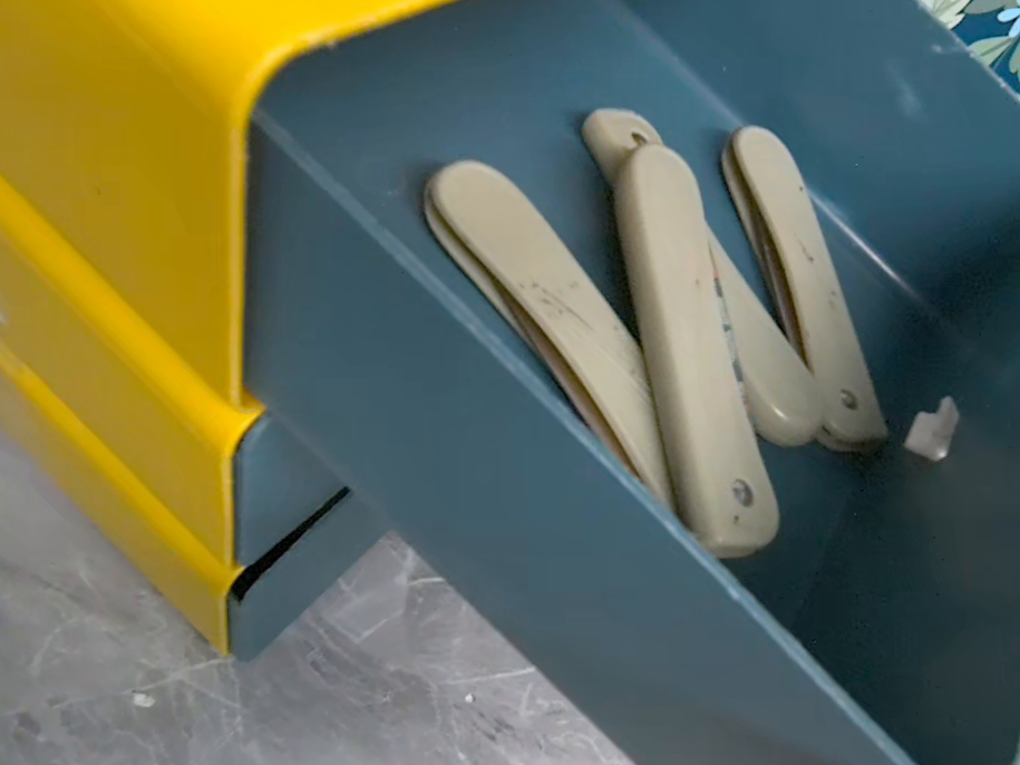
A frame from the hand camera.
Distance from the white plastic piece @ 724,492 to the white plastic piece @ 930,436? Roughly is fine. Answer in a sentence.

The distance from the white plastic piece @ 930,436 to the white plastic piece @ 724,492 is 2 inches.

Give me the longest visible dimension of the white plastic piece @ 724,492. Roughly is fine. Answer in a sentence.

Lengthwise, the white plastic piece @ 724,492 comes in at around 4 inches.

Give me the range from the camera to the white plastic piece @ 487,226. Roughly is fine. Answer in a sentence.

The camera sees the white plastic piece @ 487,226 at a depth of 7 inches.

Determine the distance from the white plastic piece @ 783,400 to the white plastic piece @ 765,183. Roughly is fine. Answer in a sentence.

The direct distance between the white plastic piece @ 783,400 and the white plastic piece @ 765,183 works out to 3 inches.

